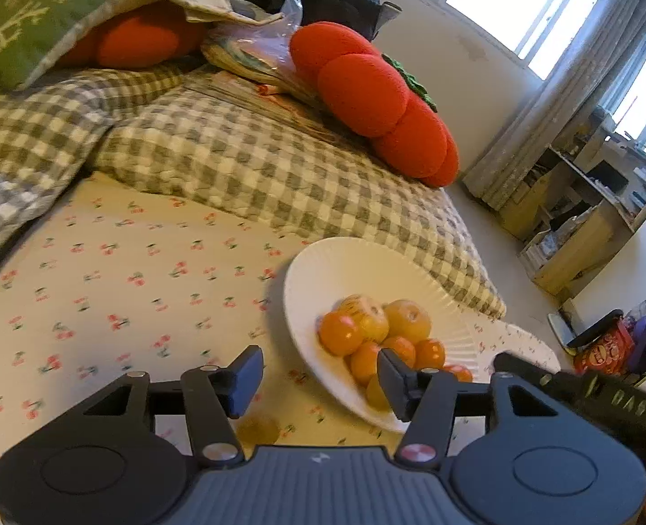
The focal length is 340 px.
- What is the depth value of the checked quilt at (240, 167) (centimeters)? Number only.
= 34.7
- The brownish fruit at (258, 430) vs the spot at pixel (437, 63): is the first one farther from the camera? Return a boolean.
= False
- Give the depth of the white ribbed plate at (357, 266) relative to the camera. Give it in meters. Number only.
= 0.350
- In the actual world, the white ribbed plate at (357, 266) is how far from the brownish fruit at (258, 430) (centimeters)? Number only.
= 20.0
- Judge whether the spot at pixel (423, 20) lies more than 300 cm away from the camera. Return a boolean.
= False
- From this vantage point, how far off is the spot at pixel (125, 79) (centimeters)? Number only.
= 36.4
